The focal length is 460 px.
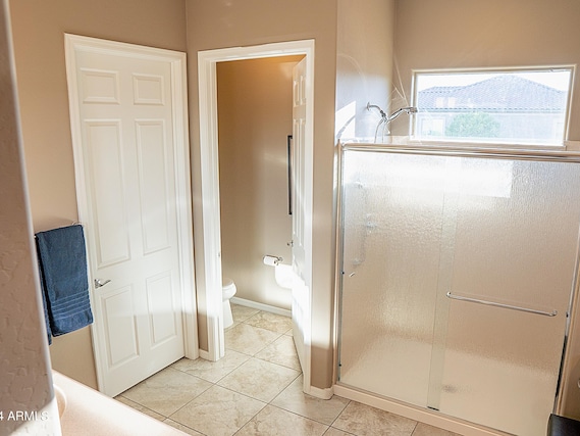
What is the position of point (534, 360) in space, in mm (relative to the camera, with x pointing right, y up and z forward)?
(1375, -802, 2544)

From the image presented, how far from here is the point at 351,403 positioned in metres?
3.13

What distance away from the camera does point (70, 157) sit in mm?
2678

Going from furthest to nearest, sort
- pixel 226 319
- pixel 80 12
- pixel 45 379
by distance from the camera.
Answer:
pixel 226 319
pixel 80 12
pixel 45 379

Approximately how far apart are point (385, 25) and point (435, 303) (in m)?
2.14

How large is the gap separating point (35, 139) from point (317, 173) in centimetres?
162

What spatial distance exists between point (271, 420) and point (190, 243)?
1394mm

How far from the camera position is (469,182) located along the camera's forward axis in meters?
2.60

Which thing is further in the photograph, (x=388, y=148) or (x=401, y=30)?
(x=401, y=30)

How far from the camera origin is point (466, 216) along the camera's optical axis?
2639 millimetres

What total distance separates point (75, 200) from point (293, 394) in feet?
6.28

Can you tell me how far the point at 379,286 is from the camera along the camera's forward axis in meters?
3.03

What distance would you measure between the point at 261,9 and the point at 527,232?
6.85 ft

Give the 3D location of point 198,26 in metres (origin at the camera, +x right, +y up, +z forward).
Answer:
(-0.64, 1.34, 3.21)

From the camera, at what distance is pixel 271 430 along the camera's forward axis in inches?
112

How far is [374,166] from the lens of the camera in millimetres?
2921

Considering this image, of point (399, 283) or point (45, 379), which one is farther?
point (399, 283)

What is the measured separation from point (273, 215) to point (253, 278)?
72 centimetres

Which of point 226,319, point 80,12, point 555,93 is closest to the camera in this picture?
point 80,12

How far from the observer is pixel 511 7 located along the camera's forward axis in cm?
331

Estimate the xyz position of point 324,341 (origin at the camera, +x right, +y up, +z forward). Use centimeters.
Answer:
(24, -85, 314)

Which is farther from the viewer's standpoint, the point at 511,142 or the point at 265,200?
the point at 265,200

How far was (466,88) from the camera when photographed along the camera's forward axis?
3613 mm
